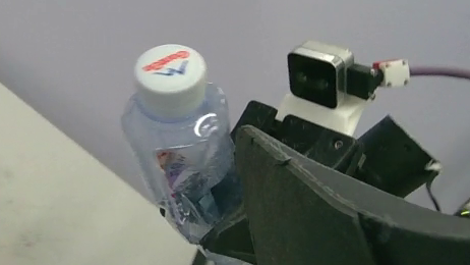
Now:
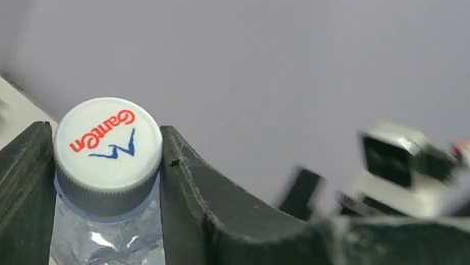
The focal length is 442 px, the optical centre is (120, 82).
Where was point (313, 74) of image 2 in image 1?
[254, 25]
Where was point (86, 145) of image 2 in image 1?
moved
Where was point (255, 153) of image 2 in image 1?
hidden
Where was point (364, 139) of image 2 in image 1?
moved
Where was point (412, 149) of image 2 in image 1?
moved
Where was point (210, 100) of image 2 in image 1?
hidden
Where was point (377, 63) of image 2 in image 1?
[315, 13]
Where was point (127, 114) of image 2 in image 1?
moved
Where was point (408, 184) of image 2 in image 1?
moved
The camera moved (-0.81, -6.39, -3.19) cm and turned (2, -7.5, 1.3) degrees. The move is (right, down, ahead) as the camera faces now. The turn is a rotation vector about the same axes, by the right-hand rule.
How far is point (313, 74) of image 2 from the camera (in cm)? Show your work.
Same point in image 1: (254, 25)
Lens distortion: small
Corrected for the turn = (254, 25) rotated by (-2, 7.5, -1.3) degrees = (318, 34)
Shift in y = 34 − 74 = -40 px
Pixels from centre = 34 − 82 = -48 px
Depth = (focal length × move down − pixels from centre × move ahead) / shift = (442 × (-6.39) − (-48) × (-3.19)) / (-40) = (-2824.38 − 153.12) / (-40) = -2977.5 / (-40) = 74.4 cm
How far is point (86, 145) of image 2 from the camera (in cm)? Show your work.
Same point in image 1: it moved, so can't triangulate
Depth ≈ 12.2 cm
